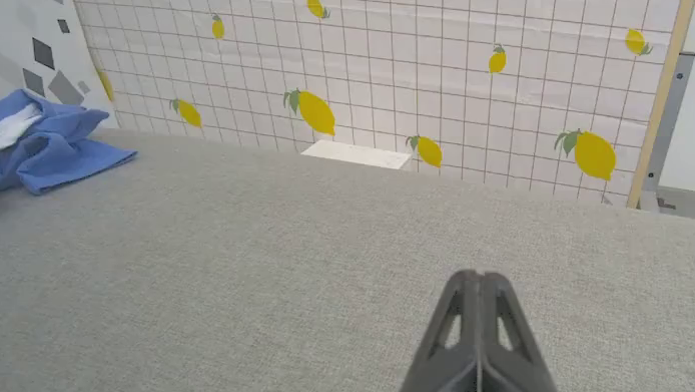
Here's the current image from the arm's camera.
Seen from the camera, pixel [17, 178] lies at a depth of 51.4 cm.
Seen from the camera, pixel [424, 305] lies at a depth of 31.3 cm.
Seen from the camera, pixel [222, 346] lies at a depth of 30.4 cm.
Seen from the camera, pixel [424, 120] lies at a depth of 100.9 cm.
Seen from the camera, pixel [108, 212] lies at a depth of 45.8 cm.
